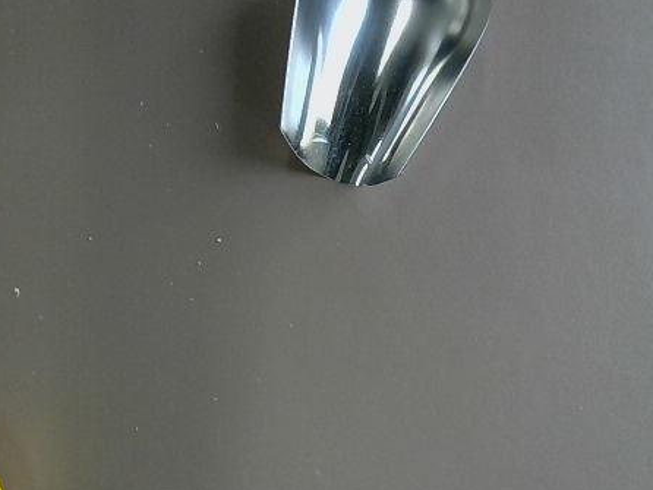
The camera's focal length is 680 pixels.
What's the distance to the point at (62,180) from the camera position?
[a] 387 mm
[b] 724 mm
[a] 387 mm

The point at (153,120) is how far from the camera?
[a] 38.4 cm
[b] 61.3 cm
[a] 38.4 cm

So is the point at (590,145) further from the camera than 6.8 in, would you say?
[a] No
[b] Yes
[b] Yes

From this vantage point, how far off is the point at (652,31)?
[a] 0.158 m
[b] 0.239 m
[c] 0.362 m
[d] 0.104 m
[c] 0.362 m

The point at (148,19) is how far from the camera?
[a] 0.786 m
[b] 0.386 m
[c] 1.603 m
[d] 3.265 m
[b] 0.386 m

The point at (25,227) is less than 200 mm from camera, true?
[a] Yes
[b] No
[b] No

